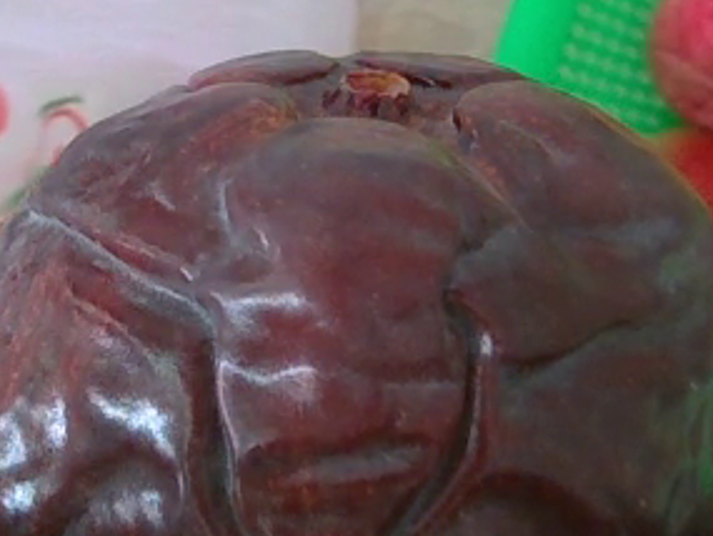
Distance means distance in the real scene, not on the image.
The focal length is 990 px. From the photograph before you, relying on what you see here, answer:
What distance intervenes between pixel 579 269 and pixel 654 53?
27.1cm

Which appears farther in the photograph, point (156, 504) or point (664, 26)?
point (664, 26)

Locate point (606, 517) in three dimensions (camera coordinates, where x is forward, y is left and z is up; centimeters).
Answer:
(7.3, -1.8, -1.7)

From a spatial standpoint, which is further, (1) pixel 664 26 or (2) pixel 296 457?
(1) pixel 664 26

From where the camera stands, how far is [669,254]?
0.08 m

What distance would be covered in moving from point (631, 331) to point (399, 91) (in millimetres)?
29

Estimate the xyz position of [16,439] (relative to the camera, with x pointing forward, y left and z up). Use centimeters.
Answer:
(7.3, 2.5, -1.3)

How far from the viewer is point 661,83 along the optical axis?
0.33m

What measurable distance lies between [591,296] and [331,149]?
0.074 ft

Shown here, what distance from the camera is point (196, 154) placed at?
3.11 inches

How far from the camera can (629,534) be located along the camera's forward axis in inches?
2.93

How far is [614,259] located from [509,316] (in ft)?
0.04

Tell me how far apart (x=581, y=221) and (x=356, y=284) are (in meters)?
0.02

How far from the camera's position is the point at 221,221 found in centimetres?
7.4

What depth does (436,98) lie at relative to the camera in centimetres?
8.8

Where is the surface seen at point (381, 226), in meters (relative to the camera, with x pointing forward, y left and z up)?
(0.073, -0.002, 0.003)

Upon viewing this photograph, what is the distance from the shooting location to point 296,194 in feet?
0.24

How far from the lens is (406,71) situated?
93 mm

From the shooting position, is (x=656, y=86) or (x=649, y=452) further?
(x=656, y=86)

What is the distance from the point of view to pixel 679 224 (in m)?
0.08
